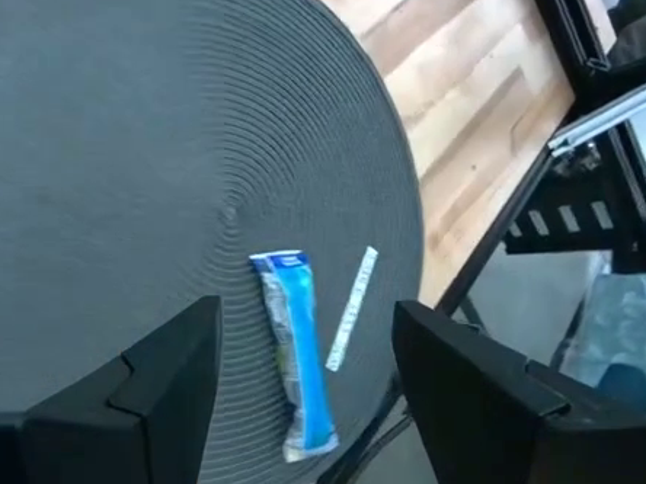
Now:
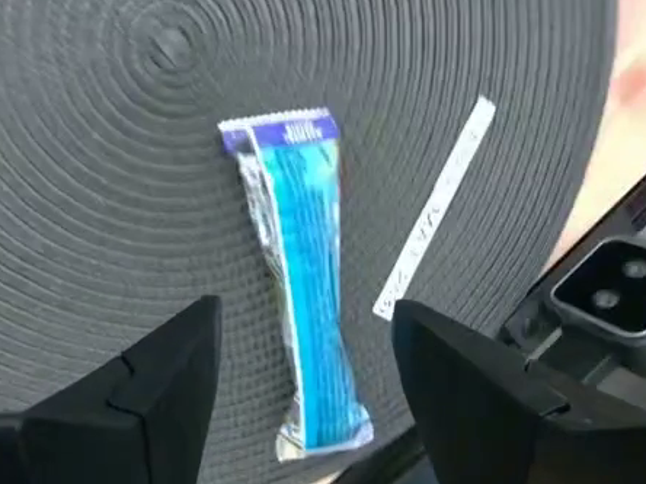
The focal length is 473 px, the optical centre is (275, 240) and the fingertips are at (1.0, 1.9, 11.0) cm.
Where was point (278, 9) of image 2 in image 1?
[277, 198]
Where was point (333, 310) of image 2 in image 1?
[314, 358]
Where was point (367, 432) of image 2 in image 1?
[334, 440]
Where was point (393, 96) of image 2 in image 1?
[329, 244]
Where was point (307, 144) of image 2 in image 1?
[296, 266]
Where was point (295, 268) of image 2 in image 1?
[297, 331]
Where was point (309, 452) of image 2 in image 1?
[306, 452]
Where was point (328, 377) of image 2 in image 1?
[316, 400]
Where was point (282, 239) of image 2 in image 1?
[291, 316]
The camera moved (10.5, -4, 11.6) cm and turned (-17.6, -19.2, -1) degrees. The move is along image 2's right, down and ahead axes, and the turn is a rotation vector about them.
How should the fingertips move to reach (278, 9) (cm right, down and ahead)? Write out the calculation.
In image 1: (277, 198)
Lens distortion: small
Corrected for the turn = (277, 198) rotated by (17.6, 19.2, 1) degrees = (453, 34)
Disparity in x = 453 - 278 = 175 px
Pixels from centre = 453 - 275 = 178 px
Depth = (focal length · move right - pixels from centre · move ahead) / disparity = (473 · 10.5 - 178 · 11.6) / 175 = (4966.5 - 2064.8) / 175 = 2901.7 / 175 = 16.6 cm
Right of the camera = (x - centre x) · depth / focal length = (278 - 275) · 16.6 / 473 = 0.1 cm
Down from the camera = (y - centre y) · depth / focal length = (9 - 240) · 16.6 / 473 = -8.1 cm
Offset = (right, down, depth) - fingertips = (0.1, -8.1, 16.6) - (1.0, 1.9, 11.0) = (-0.9, -10.0, 5.6) cm
Would closing now pinch that exact spot? no
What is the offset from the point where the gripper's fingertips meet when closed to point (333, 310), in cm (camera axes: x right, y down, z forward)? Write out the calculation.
In image 1: (314, 358)
Lens distortion: small
Corrected for the turn = (314, 358) rotated by (17.6, 19.2, 1) degrees = (481, 215)
Disparity in x = 481 - 333 = 148 px
Pixels from centre = 481 - 275 = 206 px
Depth = (focal length · move right - pixels from centre · move ahead) / disparity = (473 · 10.5 - 206 · 11.6) / 148 = (4966.5 - 2389.6) / 148 = 2576.9 / 148 = 17.4 cm
Right of the camera = (x - centre x) · depth / focal length = (333 - 275) · 17.4 / 473 = 2.1 cm
Down from the camera = (y - centre y) · depth / focal length = (310 - 240) · 17.4 / 473 = 2.6 cm
Offset = (right, down, depth) - fingertips = (2.1, 2.6, 17.4) - (1.0, 1.9, 11.0) = (1.1, 0.7, 6.4) cm
Would closing now pinch that exact spot? no
